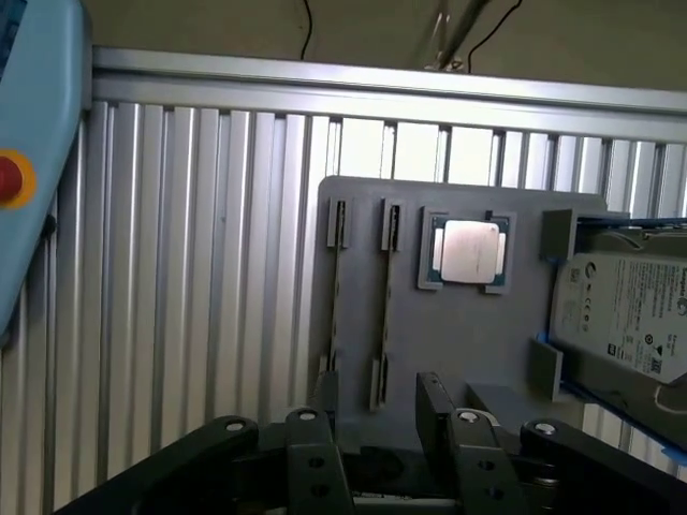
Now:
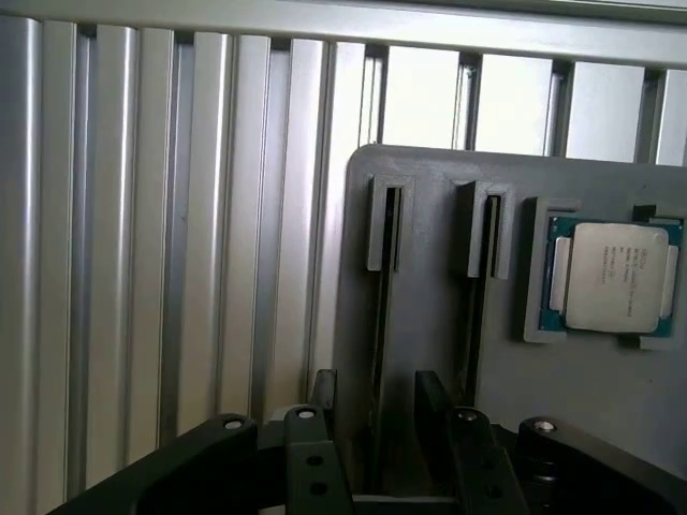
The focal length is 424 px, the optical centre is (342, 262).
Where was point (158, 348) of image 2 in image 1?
[208, 295]
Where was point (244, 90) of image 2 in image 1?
[258, 144]
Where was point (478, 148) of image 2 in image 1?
[395, 176]
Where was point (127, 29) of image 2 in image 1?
[191, 109]
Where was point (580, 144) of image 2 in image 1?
[456, 174]
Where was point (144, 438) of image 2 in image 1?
[199, 349]
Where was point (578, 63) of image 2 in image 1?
[453, 127]
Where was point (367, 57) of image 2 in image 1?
[331, 123]
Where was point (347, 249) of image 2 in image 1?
[319, 236]
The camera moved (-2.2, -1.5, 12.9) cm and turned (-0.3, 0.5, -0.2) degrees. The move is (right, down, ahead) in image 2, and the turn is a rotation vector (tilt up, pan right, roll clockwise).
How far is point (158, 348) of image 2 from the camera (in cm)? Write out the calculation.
Same point in image 1: (208, 295)
Lens distortion: small
With the camera's turn undone = (208, 295) rotated by (0.3, -0.5, 0.2) degrees = (204, 292)
Disparity in y = 292 - 348 = -56 px
Pixels from centre = 292 - 262 = 30 px
Depth = (focal length * move down - pixels from centre * move ahead) / disparity = (424 * (-1.5) - 30 * 12.9) / (-56) = (-636 - 387) / (-56) = -1023 / (-56) = 18.3 cm
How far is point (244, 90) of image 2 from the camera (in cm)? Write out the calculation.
Same point in image 1: (258, 144)
Lens distortion: small
With the camera's turn undone = (258, 144) rotated by (0.3, -0.5, 0.2) degrees = (254, 141)
Disparity in y = 141 - 90 = 51 px
Pixels from centre = 141 - 262 = -121 px
Depth = (focal length * move down - pixels from centre * move ahead) / disparity = (424 * (-1.5) - (-121) * 12.9) / 51 = (-636 - (-1560.9)) / 51 = 924.9 / 51 = 18.1 cm
